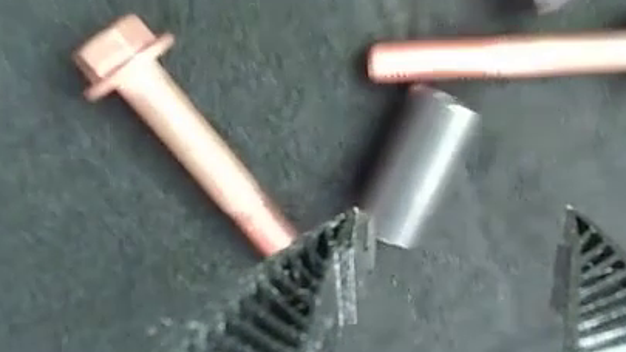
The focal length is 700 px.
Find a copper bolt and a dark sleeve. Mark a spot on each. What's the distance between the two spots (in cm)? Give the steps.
Copper bolt: pixel (183, 132), depth ≈ 16.6 cm
Dark sleeve: pixel (421, 165), depth ≈ 17.8 cm
Offset in the image plane ≈ 5.7 cm
Depth offset = 17.8 − 16.6 = 1.2 cm
Straight-line distance = √(offset in the image plane² + depth offset²) = √(5.7² + 1.2²) = 5.8 cm
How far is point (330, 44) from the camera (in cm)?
18.4
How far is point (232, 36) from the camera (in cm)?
17.9
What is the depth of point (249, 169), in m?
0.185
